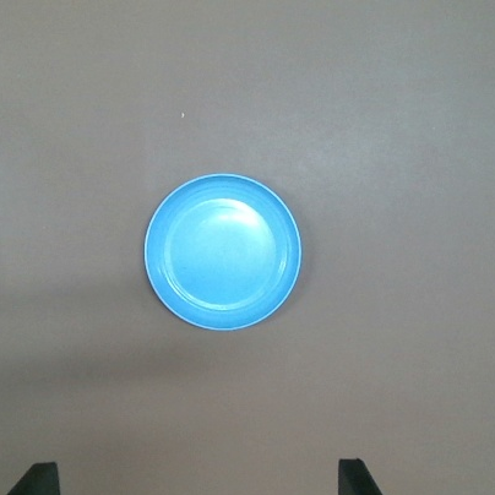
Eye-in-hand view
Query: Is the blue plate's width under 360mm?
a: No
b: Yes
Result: b: Yes
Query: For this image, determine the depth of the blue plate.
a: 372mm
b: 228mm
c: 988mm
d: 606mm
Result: d: 606mm
